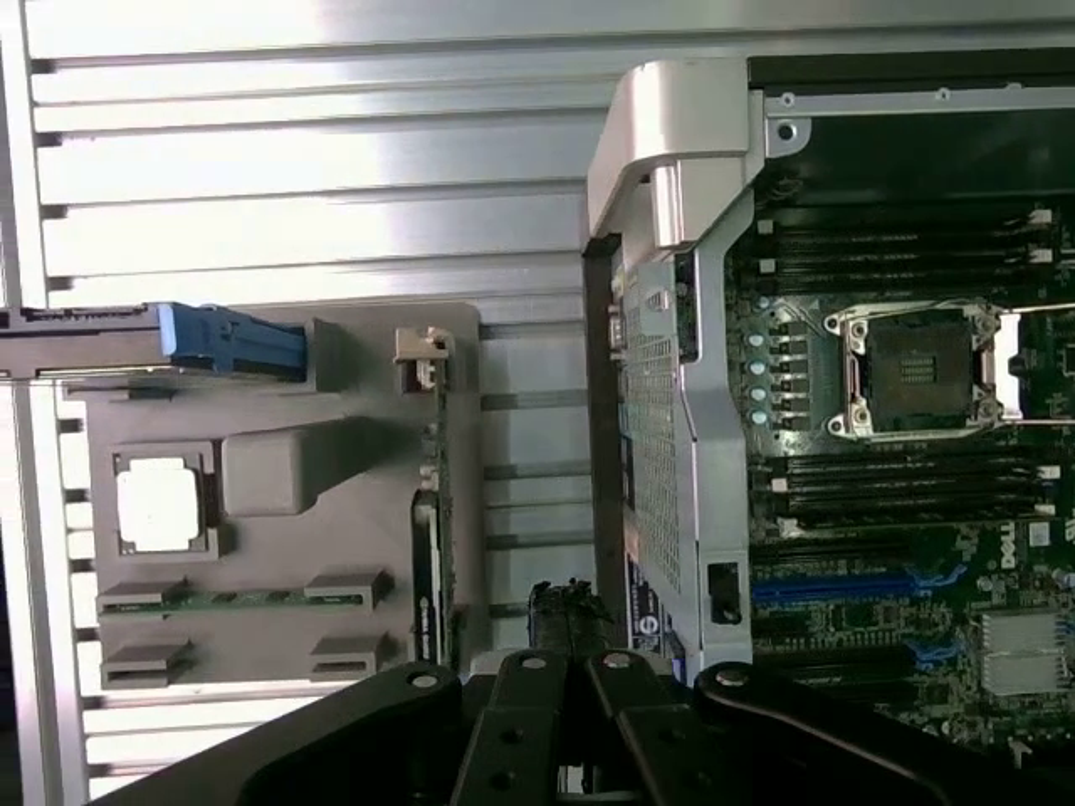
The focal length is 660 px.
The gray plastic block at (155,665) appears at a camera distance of 345 mm.
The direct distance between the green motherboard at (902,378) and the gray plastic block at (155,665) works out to 428 mm.
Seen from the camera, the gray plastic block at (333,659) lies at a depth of 348 mm.
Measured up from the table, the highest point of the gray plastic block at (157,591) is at 34 mm.
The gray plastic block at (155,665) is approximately 22 mm in width.
